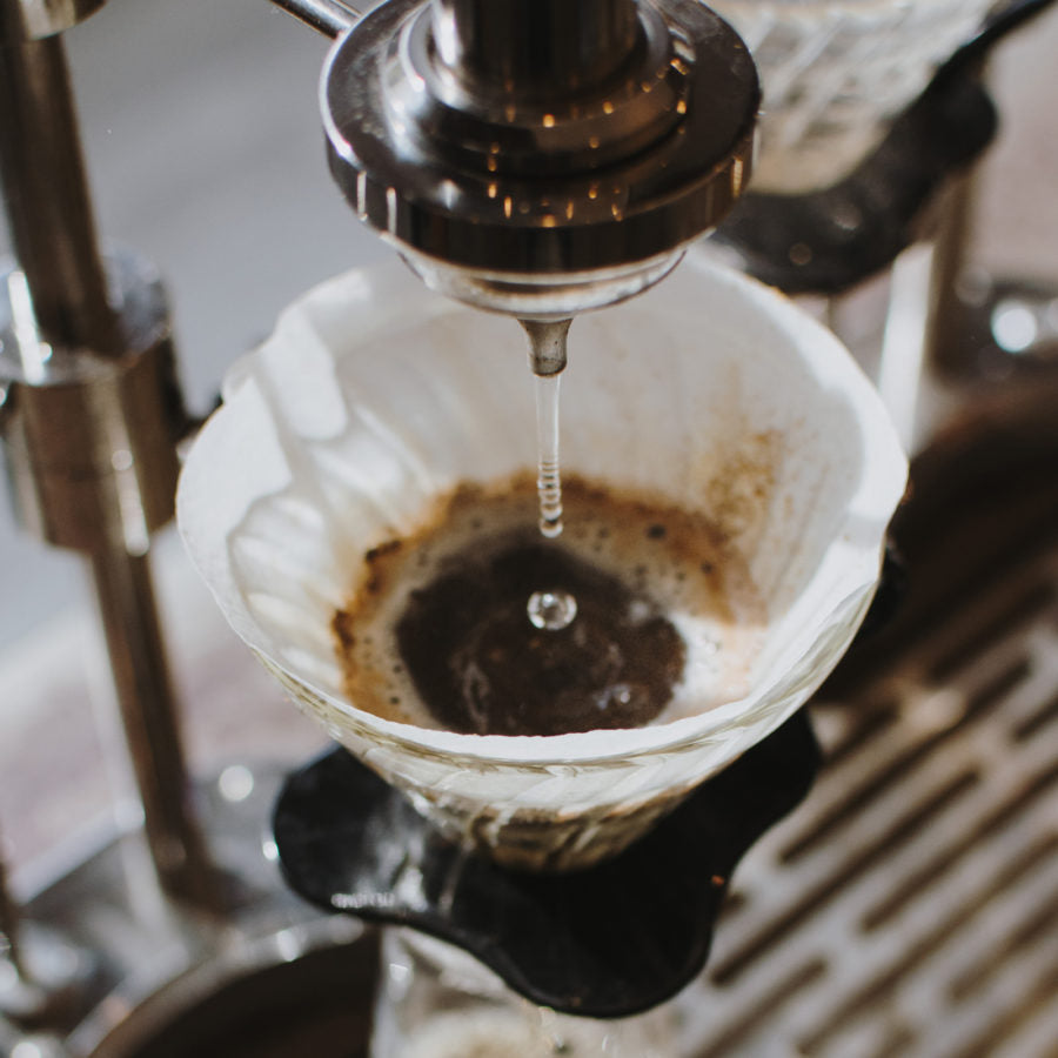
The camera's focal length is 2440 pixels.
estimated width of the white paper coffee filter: 12 centimetres
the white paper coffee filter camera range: 43 centimetres
